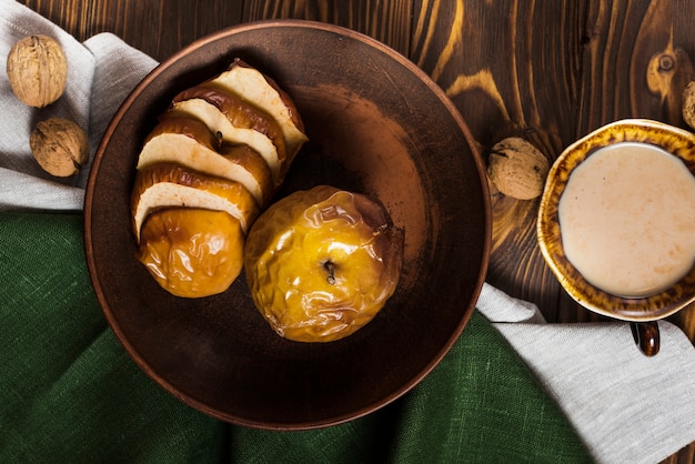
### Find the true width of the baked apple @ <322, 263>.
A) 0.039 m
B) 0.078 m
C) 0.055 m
B

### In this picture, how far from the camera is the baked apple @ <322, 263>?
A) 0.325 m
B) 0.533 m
B

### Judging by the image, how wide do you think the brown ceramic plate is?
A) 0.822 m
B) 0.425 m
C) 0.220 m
C

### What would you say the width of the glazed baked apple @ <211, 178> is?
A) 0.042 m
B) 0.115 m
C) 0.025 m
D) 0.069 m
D

